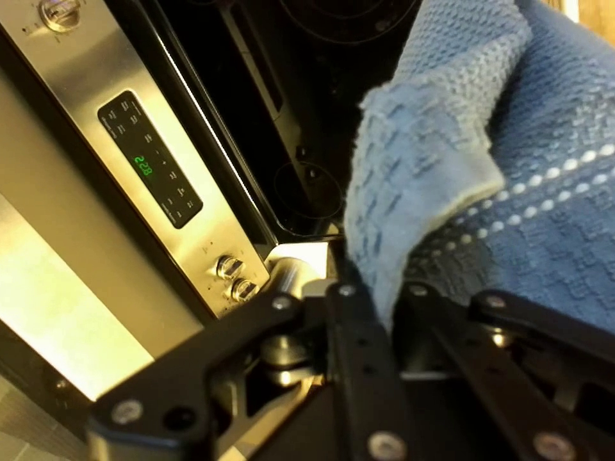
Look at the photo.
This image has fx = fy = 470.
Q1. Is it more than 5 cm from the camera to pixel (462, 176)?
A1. yep

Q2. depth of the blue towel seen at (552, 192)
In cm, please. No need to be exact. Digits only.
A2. 15

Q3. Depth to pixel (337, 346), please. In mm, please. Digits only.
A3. 100

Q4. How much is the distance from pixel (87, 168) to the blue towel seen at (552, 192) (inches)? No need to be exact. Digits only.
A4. 29

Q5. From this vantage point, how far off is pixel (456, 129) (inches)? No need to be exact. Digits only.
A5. 5

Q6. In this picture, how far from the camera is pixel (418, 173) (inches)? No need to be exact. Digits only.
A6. 5

